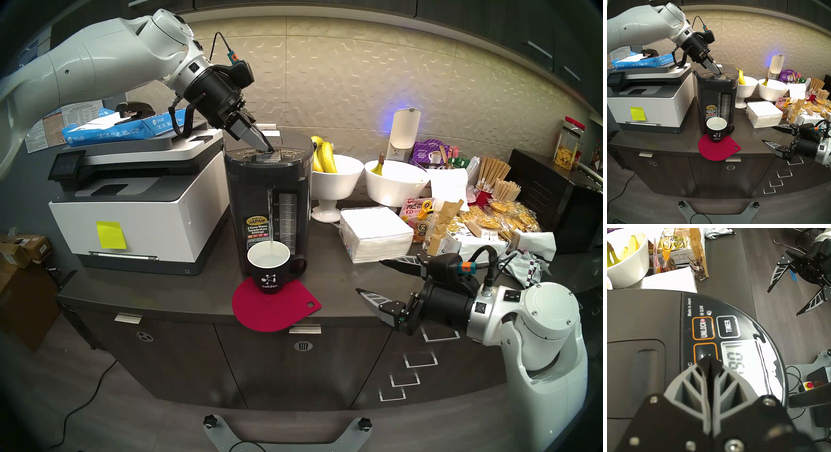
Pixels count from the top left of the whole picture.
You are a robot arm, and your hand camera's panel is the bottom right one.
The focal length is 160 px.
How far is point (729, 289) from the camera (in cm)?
58.9
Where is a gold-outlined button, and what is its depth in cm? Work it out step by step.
Pixel: (704, 353)
Edges: (694, 353), (717, 350)
Size in the image = √((717 − 694)² + (353 − 350)²) = 23 px
Physical size ≈ 1.8 cm
Distance = focal length × physical size ÷ size in the image = 160 × 1.8 ÷ 23 = 12.5 cm
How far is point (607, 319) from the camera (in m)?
0.138
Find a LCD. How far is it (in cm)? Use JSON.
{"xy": [738, 359], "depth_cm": 12.1}
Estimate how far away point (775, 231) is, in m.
2.218
